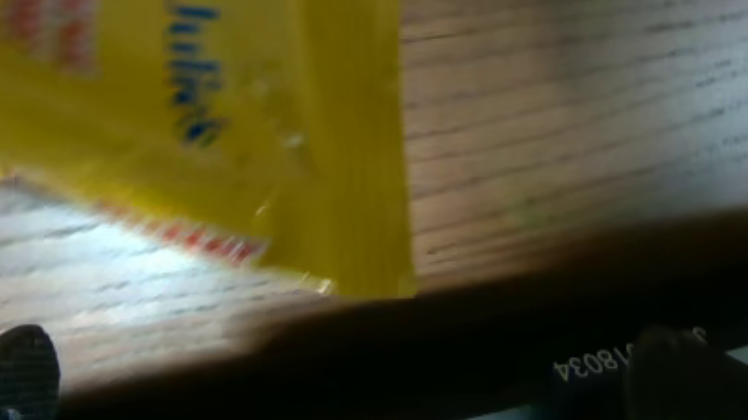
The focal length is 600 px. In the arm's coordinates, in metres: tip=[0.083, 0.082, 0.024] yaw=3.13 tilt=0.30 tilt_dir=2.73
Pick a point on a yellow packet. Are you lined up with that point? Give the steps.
Yellow packet: at (128, 10)
Spot straight below the gripper: (282, 221)
Offset right in the picture ≈ -0.023 m
Offset up in the picture ≈ 0.056 m
Picture right, in the arm's axes = (cos(yaw), sin(yaw)) = (cos(3.13), sin(3.13)) = (-1.000, 0.012)
Picture up, in the arm's axes = (-sin(yaw), cos(yaw)) = (-0.012, -1.000)
Move = offset right × picture right + offset up × picture up = -0.023 × (-1.000, 0.012) + 0.056 × (-0.012, -1.000) = (0.022, -0.056) m
New position = tip + move = (0.083, 0.082) + (0.022, -0.056) = (0.105, 0.026) m
Distance to move = √(0.022² + (-0.056)²) = 0.060 m
Lined up (within 0.02 m)? 0.060 ≥ 0.02, so no
